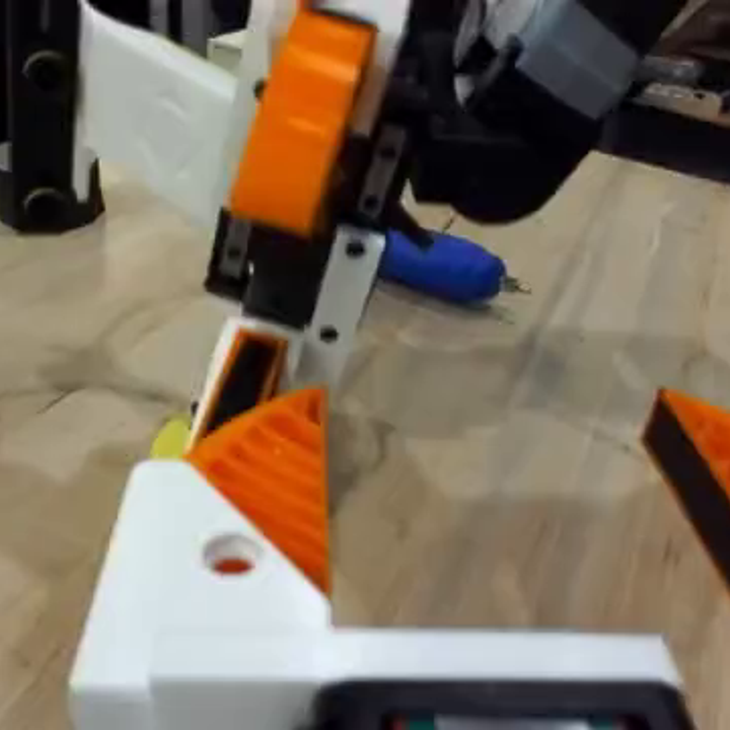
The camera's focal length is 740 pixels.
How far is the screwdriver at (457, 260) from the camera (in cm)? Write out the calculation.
Real size: about 4.7 cm
Opposite edges: (445, 298), (465, 238)
Size in the image = sqrt((465 - 445)^2 + (298 - 238)^2) = 63 px
Distance from the camera = focal length * real size / size in the image = 740 * 4.7 / 63 = 55.2 cm
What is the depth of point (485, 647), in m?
0.100
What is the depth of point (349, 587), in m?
0.348
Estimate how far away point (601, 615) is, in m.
0.350
